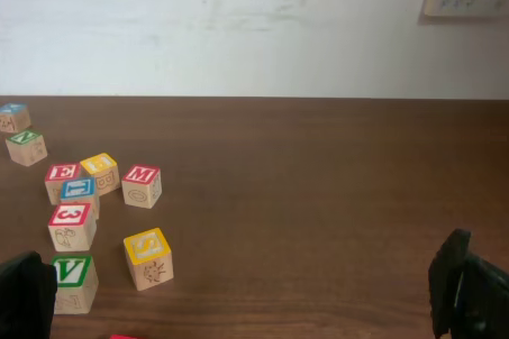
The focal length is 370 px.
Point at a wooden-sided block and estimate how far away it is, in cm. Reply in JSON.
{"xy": [78, 282], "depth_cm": 25.8}
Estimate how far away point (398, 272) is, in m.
0.308
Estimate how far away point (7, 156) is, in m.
0.455
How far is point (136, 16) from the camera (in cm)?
55.9
